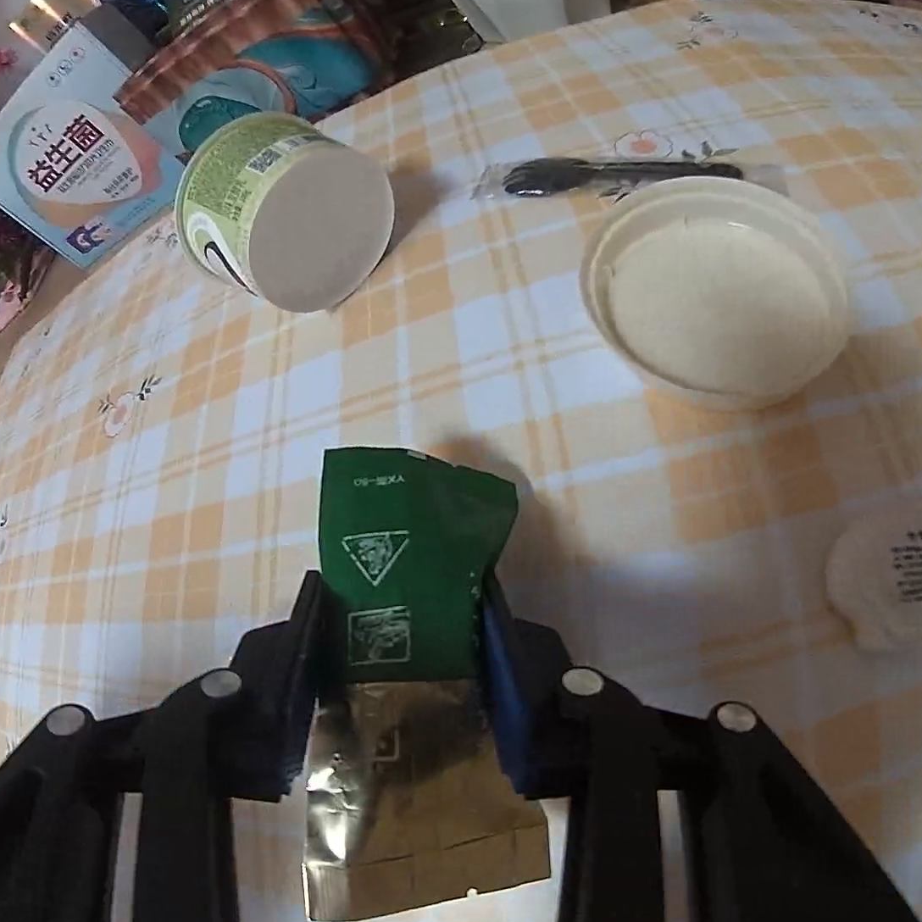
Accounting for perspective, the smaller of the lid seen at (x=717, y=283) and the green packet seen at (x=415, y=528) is the green packet.
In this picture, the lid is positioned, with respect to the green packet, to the right.
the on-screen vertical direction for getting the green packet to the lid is up
